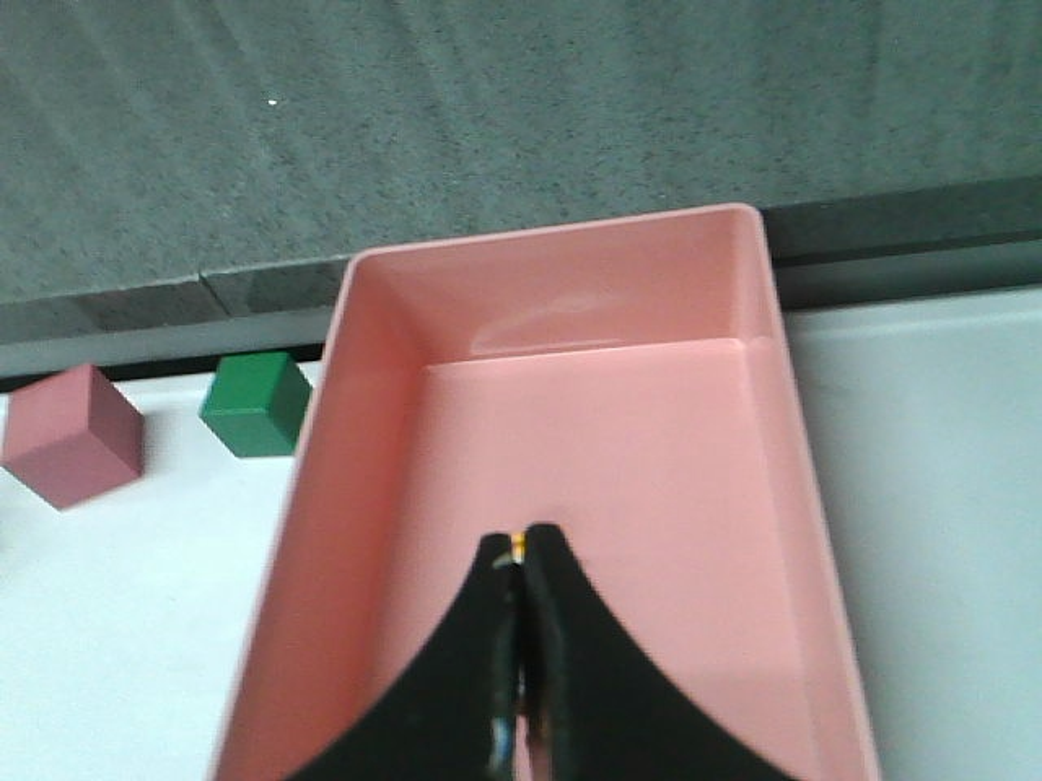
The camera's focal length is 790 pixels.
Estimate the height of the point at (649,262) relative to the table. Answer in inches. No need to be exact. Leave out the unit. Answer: 3
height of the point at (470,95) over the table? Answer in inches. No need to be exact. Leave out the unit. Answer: 5
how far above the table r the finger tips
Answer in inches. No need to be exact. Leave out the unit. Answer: 11
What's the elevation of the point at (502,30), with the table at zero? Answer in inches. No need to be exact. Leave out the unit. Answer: 6
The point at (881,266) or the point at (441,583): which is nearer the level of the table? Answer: point at (441,583)
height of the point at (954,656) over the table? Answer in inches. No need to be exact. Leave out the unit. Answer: 0
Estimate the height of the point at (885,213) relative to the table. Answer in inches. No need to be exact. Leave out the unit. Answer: 3
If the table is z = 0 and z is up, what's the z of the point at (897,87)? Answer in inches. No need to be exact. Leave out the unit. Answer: 4
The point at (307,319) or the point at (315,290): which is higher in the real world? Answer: point at (315,290)
